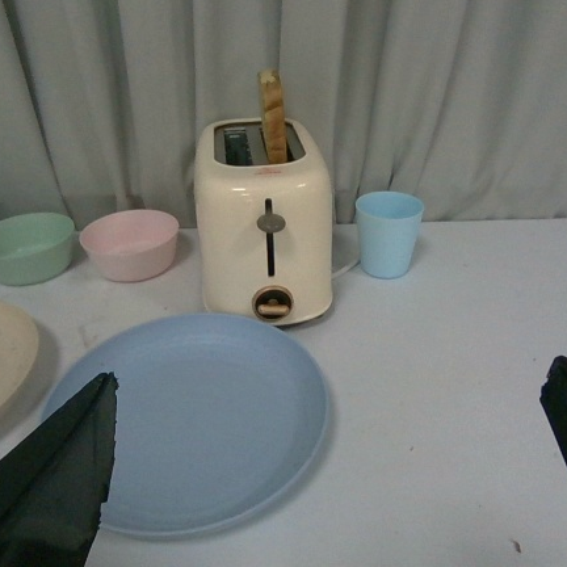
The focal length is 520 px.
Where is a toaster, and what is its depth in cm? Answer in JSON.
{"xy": [264, 215], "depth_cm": 45.6}
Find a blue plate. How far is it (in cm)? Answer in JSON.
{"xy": [223, 397], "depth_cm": 44.8}
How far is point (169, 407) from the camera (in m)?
0.439
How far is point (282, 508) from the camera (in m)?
0.362
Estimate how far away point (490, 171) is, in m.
0.683
